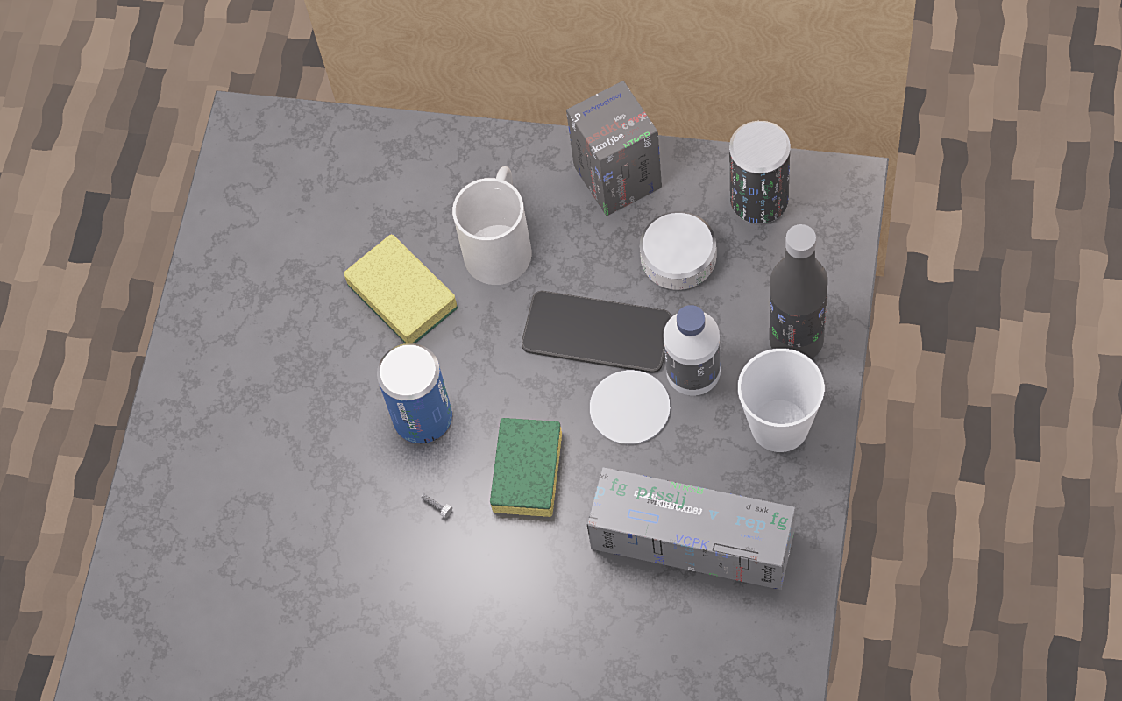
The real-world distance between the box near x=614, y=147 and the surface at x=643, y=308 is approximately 18 centimetres.
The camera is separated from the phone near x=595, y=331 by 248 centimetres.
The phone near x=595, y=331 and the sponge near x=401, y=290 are 22 centimetres apart.
